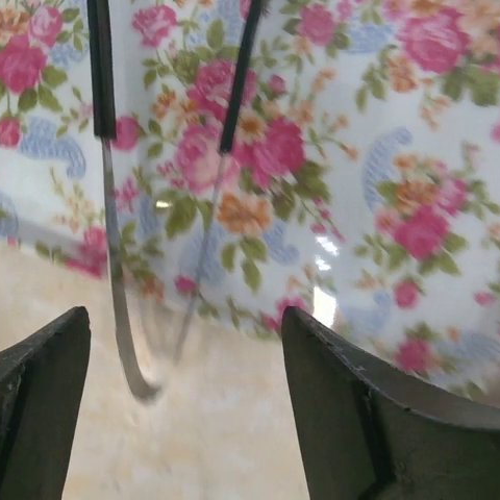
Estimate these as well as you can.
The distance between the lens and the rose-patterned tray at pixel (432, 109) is 0.206 meters.
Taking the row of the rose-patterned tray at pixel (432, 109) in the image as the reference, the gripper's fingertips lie below it.
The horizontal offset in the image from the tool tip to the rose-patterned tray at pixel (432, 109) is 0.112 meters right.
